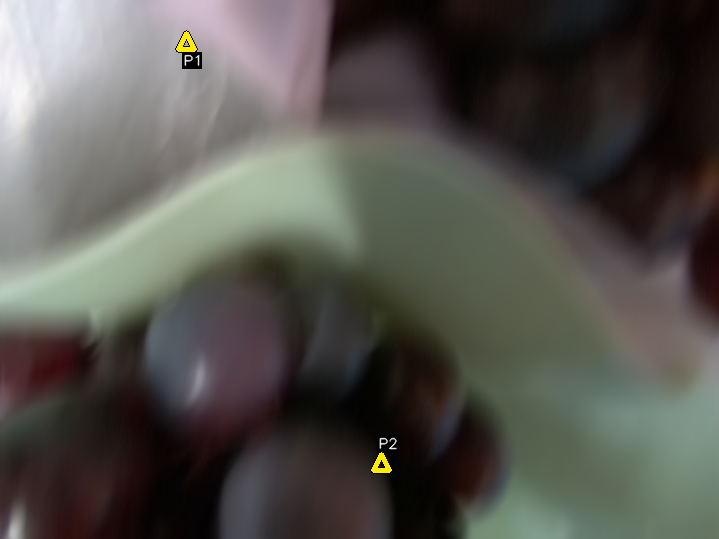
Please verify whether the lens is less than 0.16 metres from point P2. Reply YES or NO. YES
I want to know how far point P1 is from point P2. 0.092 metres
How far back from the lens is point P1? 0.079 metres
